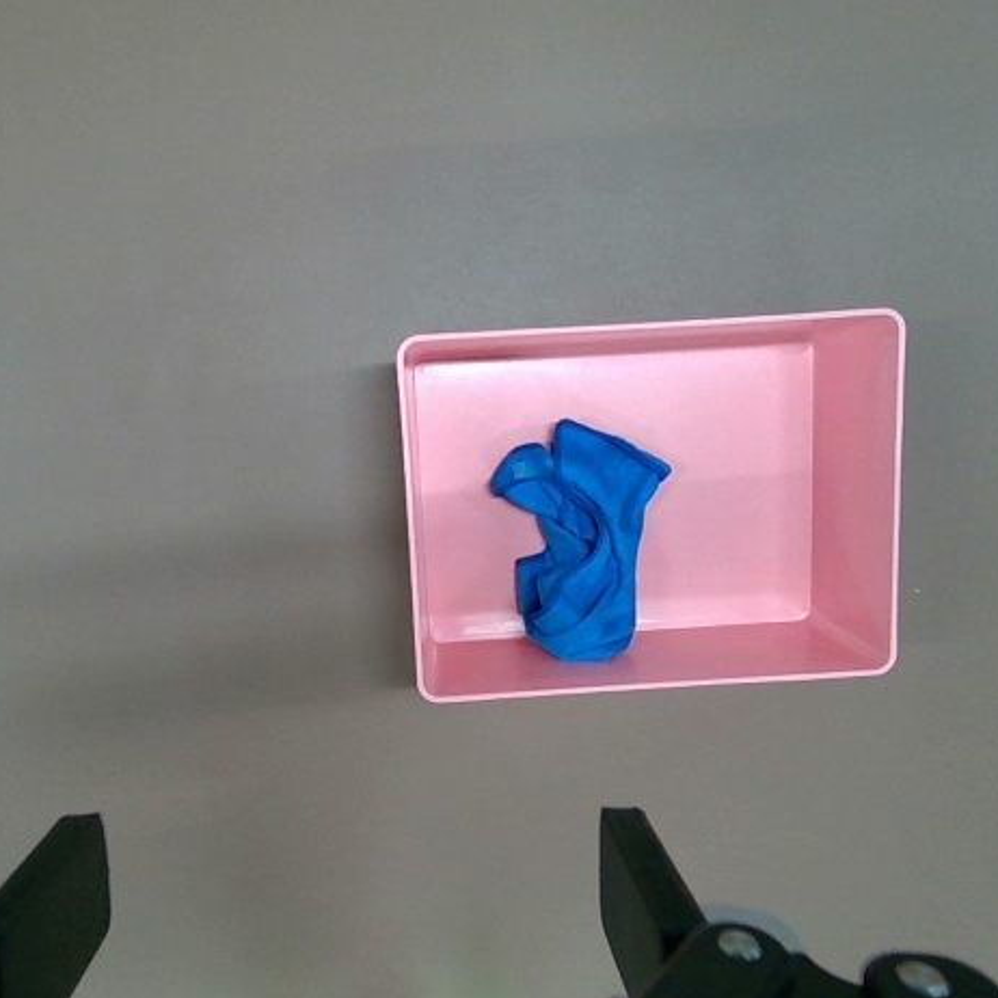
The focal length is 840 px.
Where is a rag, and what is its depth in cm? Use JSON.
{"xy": [582, 538], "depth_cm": 60.6}
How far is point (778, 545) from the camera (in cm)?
64.1
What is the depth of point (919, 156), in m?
0.59
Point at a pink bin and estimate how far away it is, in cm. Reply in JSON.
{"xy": [856, 487], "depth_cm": 57.7}
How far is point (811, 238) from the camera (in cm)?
60.4
